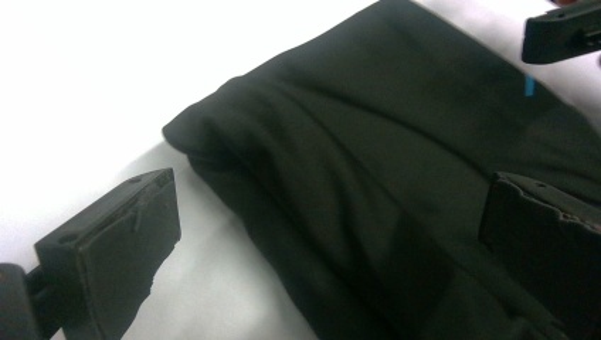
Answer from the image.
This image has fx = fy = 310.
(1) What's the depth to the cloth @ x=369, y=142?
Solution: It's about 6.0 in away.
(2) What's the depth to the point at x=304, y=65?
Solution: It's about 6.4 in away.
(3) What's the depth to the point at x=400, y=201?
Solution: It's about 5.2 in away.
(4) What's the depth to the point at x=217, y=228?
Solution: It's about 4.7 in away.
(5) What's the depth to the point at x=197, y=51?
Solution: It's about 6.2 in away.
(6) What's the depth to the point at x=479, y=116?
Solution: It's about 7.5 in away.
